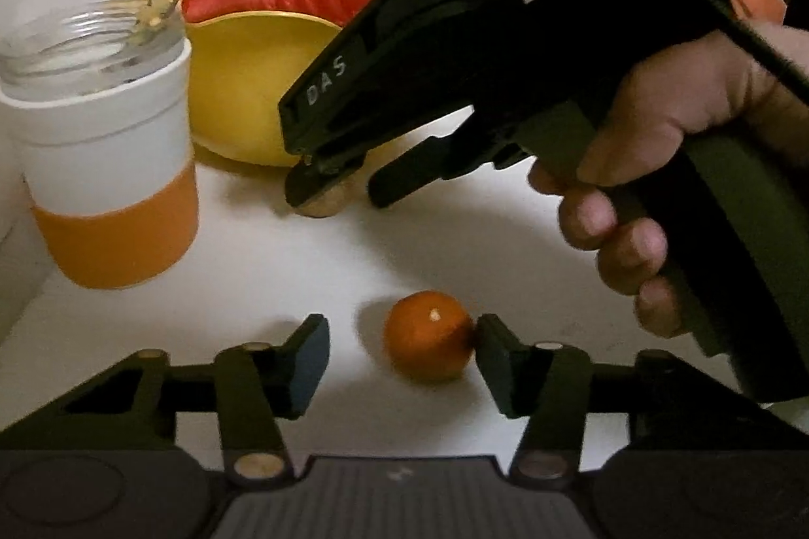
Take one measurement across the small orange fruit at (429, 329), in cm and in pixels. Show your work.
True span ≈ 3.2 cm
Endpoints: (429, 291), (429, 382)
Span in the image = 382 − 291 = 91 px
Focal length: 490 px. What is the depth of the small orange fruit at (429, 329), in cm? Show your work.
Distance = focal length × true span / span in the image = 490 × 3.2 / 91 = 17.2 cm
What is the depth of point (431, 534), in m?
0.04
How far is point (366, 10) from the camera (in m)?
0.12
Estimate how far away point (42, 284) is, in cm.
17.5
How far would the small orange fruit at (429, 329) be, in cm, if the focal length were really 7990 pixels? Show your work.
Distance = focal length × true span / span in the image = 7990 × 3.2 / 91 = 281.0 cm
